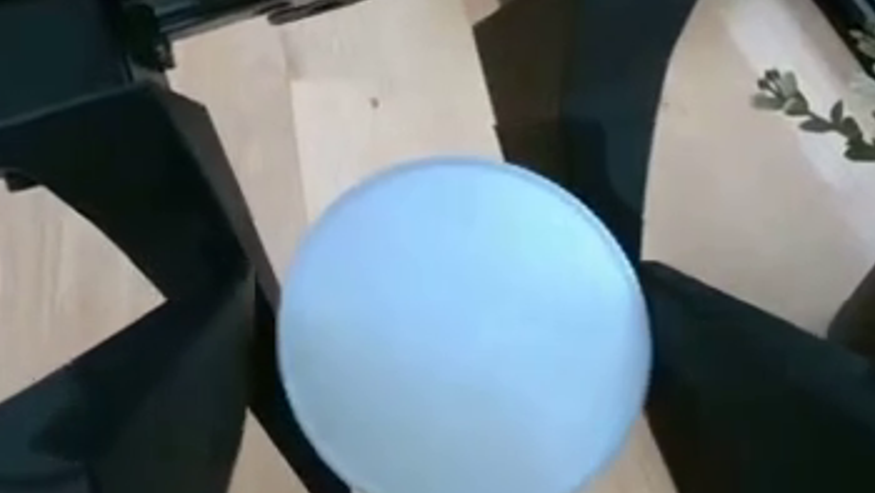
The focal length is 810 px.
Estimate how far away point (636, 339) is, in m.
0.10
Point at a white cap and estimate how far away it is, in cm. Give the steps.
Pixel: (463, 329)
Endpoints: (278, 342), (648, 342)
Size in pixels = 648 - 278 = 370 px
Actual size ≈ 4.5 cm
Distance = focal length × actual size / size in pixels = 810 × 4.5 / 370 = 9.9 cm
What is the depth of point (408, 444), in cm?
9.4
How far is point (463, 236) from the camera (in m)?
0.10
